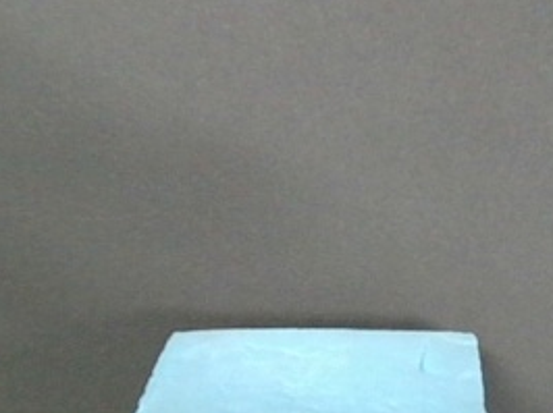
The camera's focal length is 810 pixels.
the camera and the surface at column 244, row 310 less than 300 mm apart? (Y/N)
Y.
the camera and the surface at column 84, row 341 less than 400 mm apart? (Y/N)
Y.
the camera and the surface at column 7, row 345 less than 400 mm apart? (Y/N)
Y.
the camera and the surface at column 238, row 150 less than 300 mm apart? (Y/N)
Y.
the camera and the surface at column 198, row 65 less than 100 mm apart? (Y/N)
N.
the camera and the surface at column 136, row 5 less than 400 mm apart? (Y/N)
Y.
